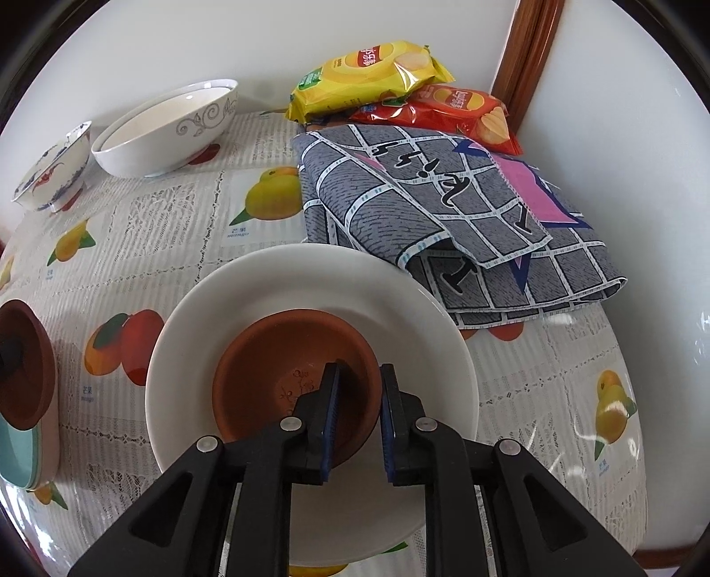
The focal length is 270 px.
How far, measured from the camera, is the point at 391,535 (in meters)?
0.068

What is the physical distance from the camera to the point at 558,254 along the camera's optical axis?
0.593 feet

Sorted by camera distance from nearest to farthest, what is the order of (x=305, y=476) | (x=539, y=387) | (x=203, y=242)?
(x=305, y=476), (x=539, y=387), (x=203, y=242)

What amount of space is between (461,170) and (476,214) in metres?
0.047

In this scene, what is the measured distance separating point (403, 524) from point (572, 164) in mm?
487

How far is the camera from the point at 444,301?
0.492 ft

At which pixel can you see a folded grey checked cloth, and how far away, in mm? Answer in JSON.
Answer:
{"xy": [443, 213], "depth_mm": 172}

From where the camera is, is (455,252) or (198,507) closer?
(198,507)

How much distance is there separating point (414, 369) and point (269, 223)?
156 mm

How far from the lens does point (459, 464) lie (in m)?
0.060

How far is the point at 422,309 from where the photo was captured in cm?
10.8

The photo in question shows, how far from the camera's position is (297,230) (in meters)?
0.196

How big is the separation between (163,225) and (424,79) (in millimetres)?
286

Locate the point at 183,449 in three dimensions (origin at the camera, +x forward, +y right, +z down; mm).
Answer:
(74, -65, 54)

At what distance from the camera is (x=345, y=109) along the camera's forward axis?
0.265m

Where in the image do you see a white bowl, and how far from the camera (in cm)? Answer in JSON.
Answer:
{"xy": [266, 284], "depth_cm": 11.3}

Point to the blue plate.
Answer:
(17, 453)

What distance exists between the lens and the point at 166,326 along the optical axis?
0.087m

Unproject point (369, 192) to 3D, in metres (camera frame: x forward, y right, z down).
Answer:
(0.126, 0.004, -0.054)

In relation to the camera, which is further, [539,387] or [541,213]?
[541,213]
